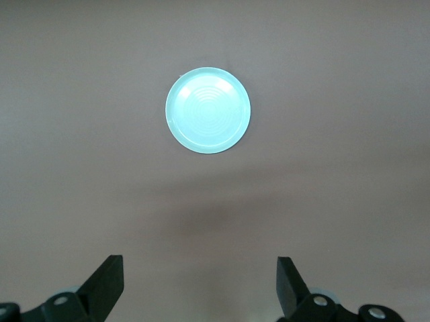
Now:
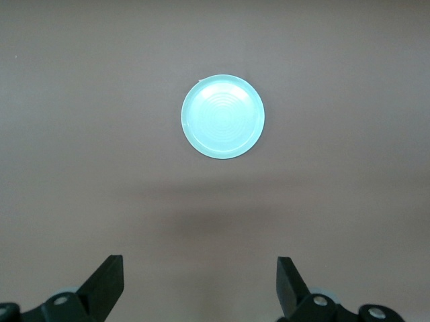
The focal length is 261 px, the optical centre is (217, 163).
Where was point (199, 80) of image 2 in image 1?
[180, 75]
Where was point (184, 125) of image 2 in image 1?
[170, 122]
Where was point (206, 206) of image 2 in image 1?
[201, 202]
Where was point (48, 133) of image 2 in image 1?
[33, 144]
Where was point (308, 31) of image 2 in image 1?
[286, 14]
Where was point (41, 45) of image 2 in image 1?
[16, 56]
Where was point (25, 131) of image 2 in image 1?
[11, 145]
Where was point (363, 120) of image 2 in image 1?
[352, 99]
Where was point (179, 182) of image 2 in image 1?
[171, 181]
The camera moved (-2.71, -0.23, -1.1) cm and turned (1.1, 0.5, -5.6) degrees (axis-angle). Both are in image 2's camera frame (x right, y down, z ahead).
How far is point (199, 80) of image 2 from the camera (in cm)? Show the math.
Same point in image 1: (180, 75)
Lens distortion: small
Without the rotation = (180, 75) rotated by (-1.1, -0.5, 5.6) degrees = (186, 77)
Parallax in x = 186 - 199 = -13 px
Pixels from centre = 186 - 217 = -31 px
Depth = (focal length · move right - pixels from centre · move ahead) / parallax = (261 · (-2.71) - (-31) · (-1.1)) / (-13) = (-707.31 - 34.1) / (-13) = -741.41 / (-13) = 57.0 cm
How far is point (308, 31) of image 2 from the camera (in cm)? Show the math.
Same point in image 1: (286, 14)
Lens distortion: small
Without the rotation = (286, 14) rotated by (-1.1, -0.5, 5.6) degrees = (297, 28)
Parallax in x = 297 - 308 = -11 px
Pixels from centre = 297 - 217 = 80 px
Depth = (focal length · move right - pixels from centre · move ahead) / parallax = (261 · (-2.71) - 80 · (-1.1)) / (-11) = (-707.31 - (-88)) / (-11) = -619.31 / (-11) = 56.3 cm
